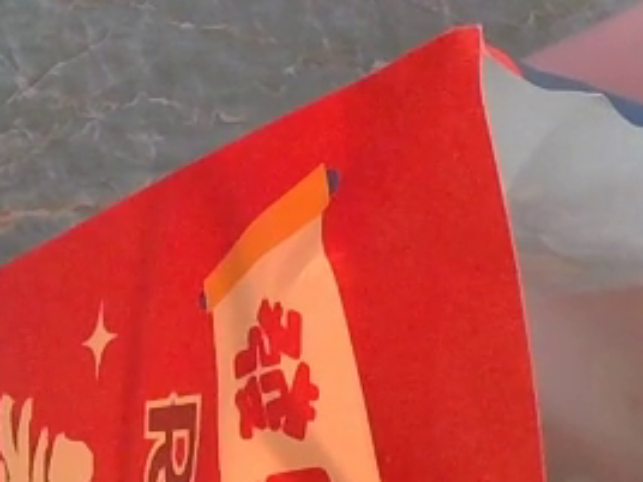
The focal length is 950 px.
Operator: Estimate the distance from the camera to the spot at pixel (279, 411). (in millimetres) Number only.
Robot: 122
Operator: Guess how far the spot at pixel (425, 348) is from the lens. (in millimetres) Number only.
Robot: 103
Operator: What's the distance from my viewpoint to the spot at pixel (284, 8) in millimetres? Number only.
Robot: 436
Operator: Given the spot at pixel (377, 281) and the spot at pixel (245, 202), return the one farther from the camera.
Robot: spot at pixel (245, 202)
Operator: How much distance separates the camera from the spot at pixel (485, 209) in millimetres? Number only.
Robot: 99
